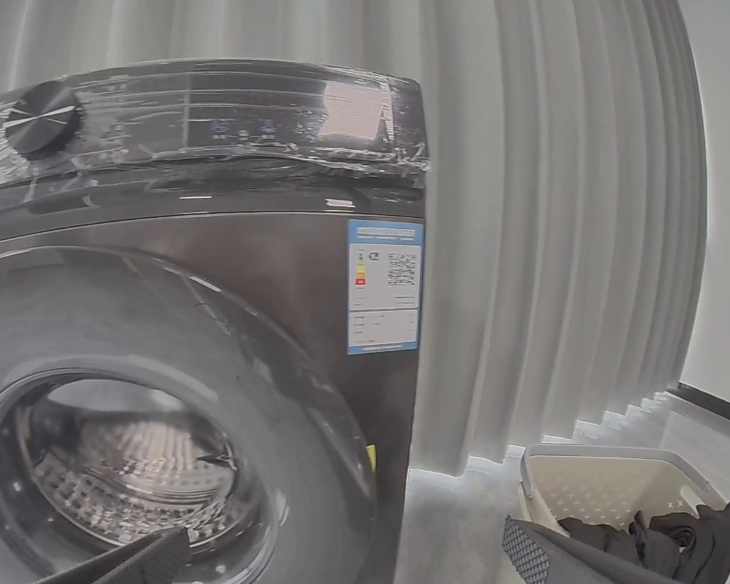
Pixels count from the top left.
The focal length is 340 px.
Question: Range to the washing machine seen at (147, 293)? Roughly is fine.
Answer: ~193 mm.

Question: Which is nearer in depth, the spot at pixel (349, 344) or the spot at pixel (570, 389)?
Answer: The spot at pixel (349, 344).

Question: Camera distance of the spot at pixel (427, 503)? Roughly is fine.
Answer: ~836 mm.

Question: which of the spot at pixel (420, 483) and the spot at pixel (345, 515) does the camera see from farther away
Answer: The spot at pixel (420, 483).

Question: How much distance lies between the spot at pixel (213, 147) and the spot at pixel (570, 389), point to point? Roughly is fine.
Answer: ~1354 mm.

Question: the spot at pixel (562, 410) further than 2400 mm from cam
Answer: No.

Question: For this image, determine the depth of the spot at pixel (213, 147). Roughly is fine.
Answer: ~216 mm.

